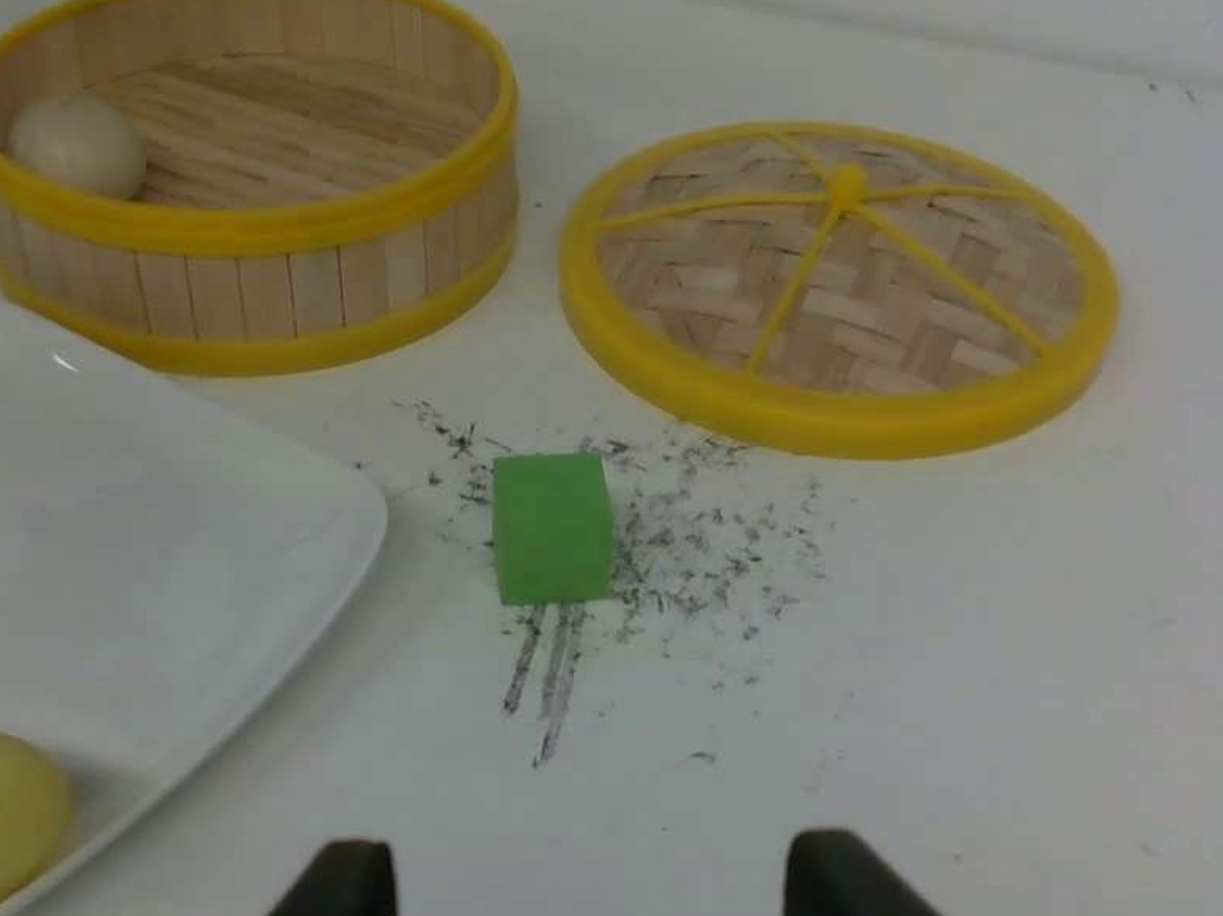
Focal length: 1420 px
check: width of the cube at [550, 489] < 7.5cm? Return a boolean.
True
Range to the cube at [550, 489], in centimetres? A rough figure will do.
It's about 44cm away.
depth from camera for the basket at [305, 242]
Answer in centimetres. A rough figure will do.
It's roughly 50cm from the lens.
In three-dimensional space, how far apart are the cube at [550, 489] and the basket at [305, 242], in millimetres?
I get 140mm.
